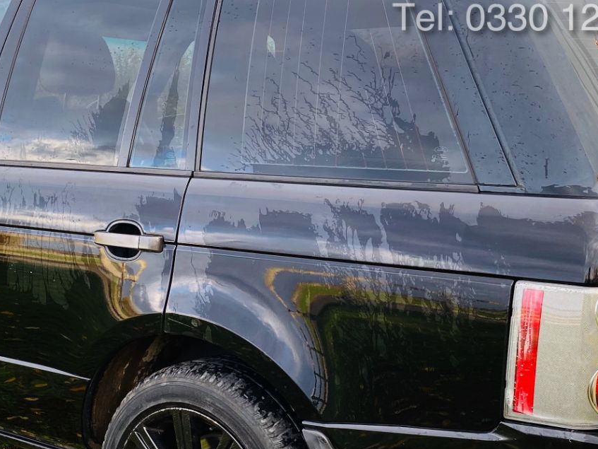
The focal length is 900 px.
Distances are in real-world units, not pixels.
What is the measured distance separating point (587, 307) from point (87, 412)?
1.63 metres

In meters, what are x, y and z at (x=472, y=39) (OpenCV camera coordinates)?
(0.42, -0.45, 2.25)

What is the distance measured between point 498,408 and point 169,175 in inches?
45.7

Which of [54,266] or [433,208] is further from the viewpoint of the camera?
[54,266]

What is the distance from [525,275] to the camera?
2.04 m

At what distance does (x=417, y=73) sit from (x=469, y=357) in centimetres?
73

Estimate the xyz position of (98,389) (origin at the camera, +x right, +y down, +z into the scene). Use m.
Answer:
(-0.65, 0.53, 2.86)

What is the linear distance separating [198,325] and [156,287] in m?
0.18

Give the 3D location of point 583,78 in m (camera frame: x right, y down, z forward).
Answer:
(0.68, -0.35, 2.22)

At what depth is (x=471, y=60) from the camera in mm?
2236

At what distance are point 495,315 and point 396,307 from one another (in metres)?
0.24

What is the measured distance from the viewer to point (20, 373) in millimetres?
2936

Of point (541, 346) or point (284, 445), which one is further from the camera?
point (284, 445)

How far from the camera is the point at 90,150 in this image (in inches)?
112

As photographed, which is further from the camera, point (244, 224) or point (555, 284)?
point (244, 224)

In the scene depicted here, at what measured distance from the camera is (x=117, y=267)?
104 inches

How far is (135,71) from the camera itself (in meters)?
2.84

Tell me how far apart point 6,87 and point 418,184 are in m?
1.64

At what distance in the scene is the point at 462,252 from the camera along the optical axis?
2119 millimetres

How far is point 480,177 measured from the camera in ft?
7.10

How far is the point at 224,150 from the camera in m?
2.60
